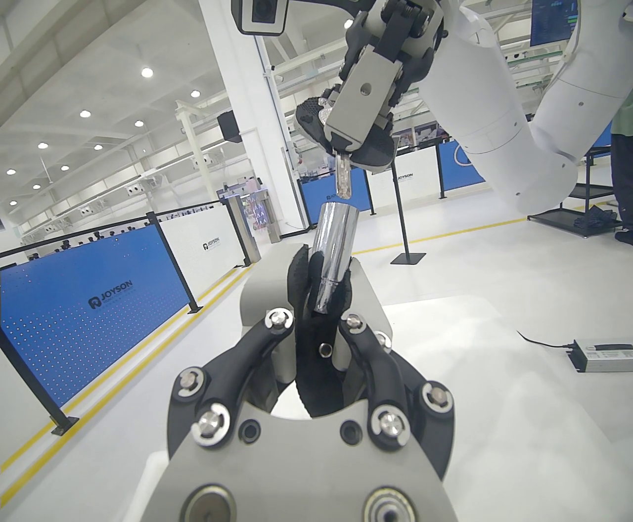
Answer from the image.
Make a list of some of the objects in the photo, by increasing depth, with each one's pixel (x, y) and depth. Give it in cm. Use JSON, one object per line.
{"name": "blue barrier panel", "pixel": [70, 314], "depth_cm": 161.8}
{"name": "black stanchion post", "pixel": [407, 258], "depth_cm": 243.8}
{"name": "black stanchion post", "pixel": [194, 307], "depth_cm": 276.5}
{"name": "white barrier panel", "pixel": [204, 244], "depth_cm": 316.8}
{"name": "blue barrier panel", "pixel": [457, 171], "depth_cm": 454.1}
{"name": "black speaker", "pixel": [227, 123], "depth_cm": 460.9}
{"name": "white barrier panel", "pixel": [417, 171], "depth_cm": 472.0}
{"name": "blue barrier panel", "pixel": [316, 193], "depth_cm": 531.0}

